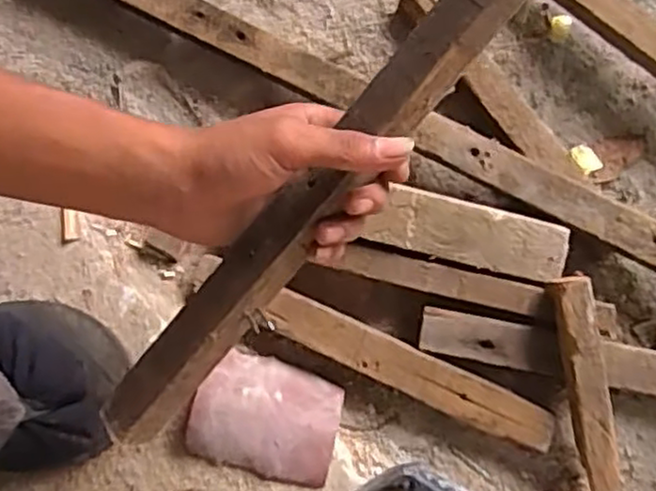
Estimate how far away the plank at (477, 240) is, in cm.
49.8
